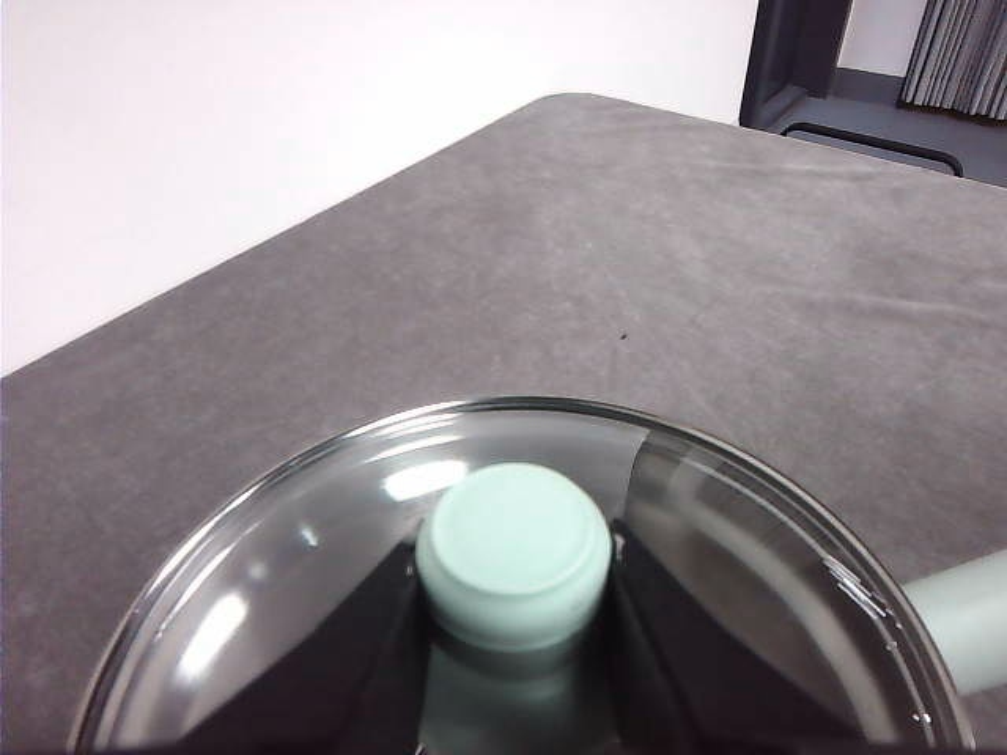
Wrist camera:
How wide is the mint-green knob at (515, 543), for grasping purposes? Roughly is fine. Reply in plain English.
In reality, the mint-green knob at (515, 543) is 3 centimetres wide.
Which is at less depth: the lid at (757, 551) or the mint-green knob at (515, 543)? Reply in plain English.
The lid at (757, 551) and the mint-green knob at (515, 543) differ in depth, and the closer of them is the mint-green knob.
